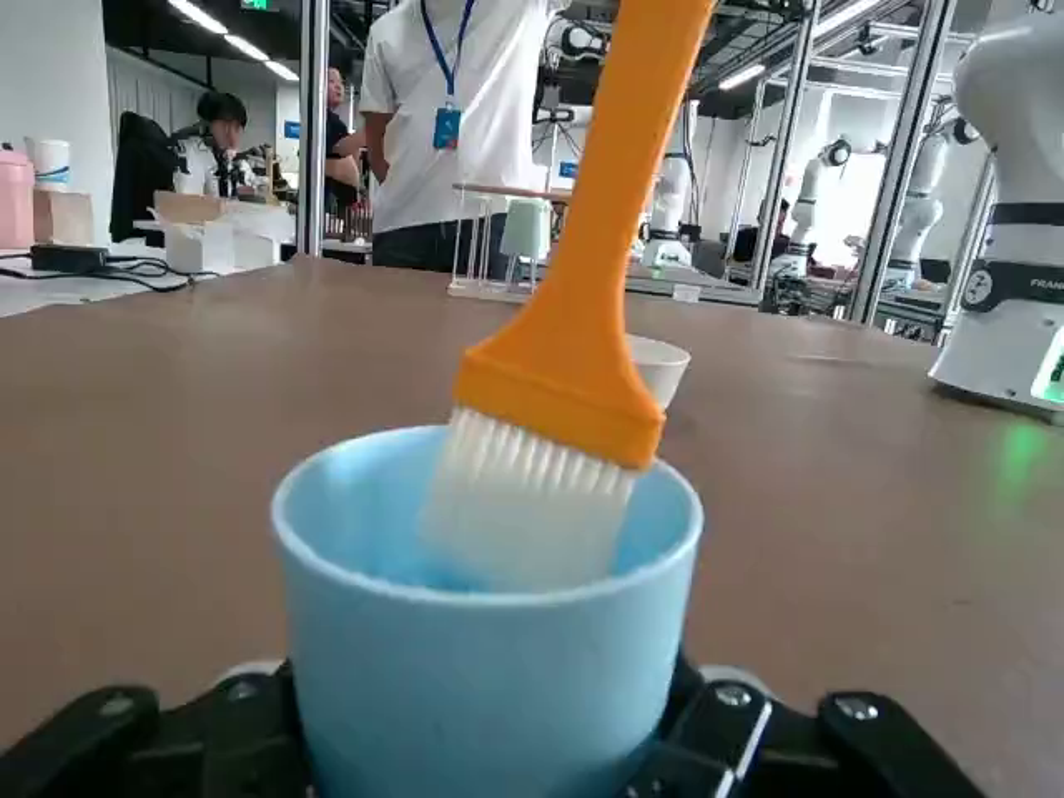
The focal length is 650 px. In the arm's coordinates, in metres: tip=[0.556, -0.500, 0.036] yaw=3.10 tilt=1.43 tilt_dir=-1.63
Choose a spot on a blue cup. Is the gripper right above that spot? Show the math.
Blue cup: pixel (484, 647)
Where the gripper would land: (487, 752)
Gap right in the image ≈ -0.001 m
Gap up in the image ≈ -0.072 m, after correcting for the viewing angle (in raw pixels, the point is above the landing spot)
Image right, in the arm's axes = (cos(yaw), sin(yaw)) = (cos(3.10), sin(3.10)) = (-0.999, 0.042)
Image up, in the arm's axes = (-sin(yaw), cos(yaw)) = (-0.042, -0.999)
Move = gap right * image right + gap up * image up = -0.001 * (-0.999, 0.042) + (-0.072) * (-0.042, -0.999) = (0.004, 0.072) m
Target = tip + move = (0.556, -0.500) + (0.004, 0.072) = (0.560, -0.428) m
Length of the move = sqrt(0.004^2 + 0.072^2) = 0.072 m
Lined up (within 0.02 m)? 0.072 >= 0.02, so no
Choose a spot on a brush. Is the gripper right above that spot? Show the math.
Brush: pixel (576, 298)
Where the gripper would land: (487, 752)
Gap right in the image ≈ 0.008 m
Gap up in the image ≈ -0.026 m, after correcting for the viewing angle (in raw pixels, the point is above the landing spot)
Image right, in the arm's axes = (cos(yaw), sin(yaw)) = (cos(3.10), sin(3.10)) = (-0.999, 0.042)
Image up, in the arm's axes = (-sin(yaw), cos(yaw)) = (-0.042, -0.999)
Move = gap right * image right + gap up * image up = 0.008 * (-0.999, 0.042) + (-0.026) * (-0.042, -0.999) = (-0.007, 0.026) m
Target = tip + move = (0.556, -0.500) + (-0.007, 0.026) = (0.549, -0.474) m
Length of the move = sqrt((-0.007)^2 + 0.026^2) = 0.027 m
Lined up (within 0.02 m)? 0.027 >= 0.02, so no
